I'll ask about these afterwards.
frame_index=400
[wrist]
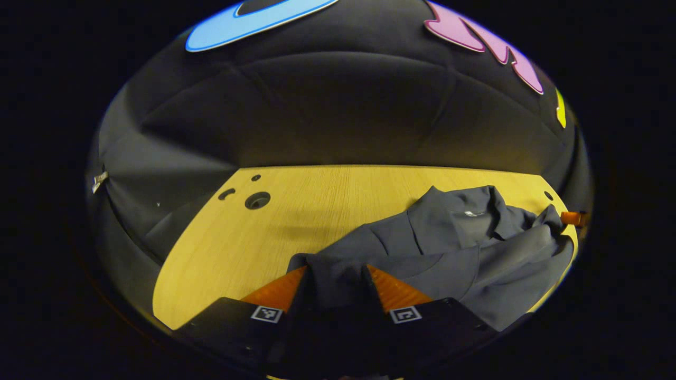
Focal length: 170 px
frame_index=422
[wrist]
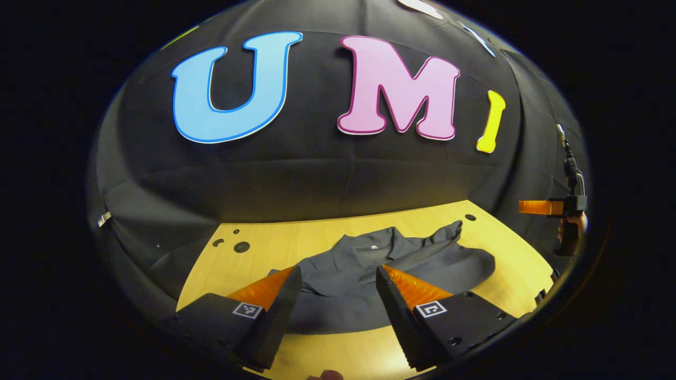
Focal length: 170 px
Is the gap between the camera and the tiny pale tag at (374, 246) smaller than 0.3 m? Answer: No
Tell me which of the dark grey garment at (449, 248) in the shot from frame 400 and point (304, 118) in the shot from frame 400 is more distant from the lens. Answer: Point (304, 118) in the shot from frame 400 is further.
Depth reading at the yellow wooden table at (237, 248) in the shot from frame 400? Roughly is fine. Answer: 0.20 m or so.
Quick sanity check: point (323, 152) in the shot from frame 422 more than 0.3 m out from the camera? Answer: Yes
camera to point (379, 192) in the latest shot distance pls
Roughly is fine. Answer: Roughly 0.50 m from the viewpoint.
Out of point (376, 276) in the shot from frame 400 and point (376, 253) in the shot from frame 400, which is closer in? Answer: Point (376, 276) in the shot from frame 400 is closer.
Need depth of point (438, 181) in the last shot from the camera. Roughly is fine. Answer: Roughly 0.50 m from the viewpoint.
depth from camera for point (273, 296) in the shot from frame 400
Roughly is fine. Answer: It's about 0.09 m away.
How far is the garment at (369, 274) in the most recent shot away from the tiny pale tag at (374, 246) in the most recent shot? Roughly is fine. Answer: I'd say 0.10 m.
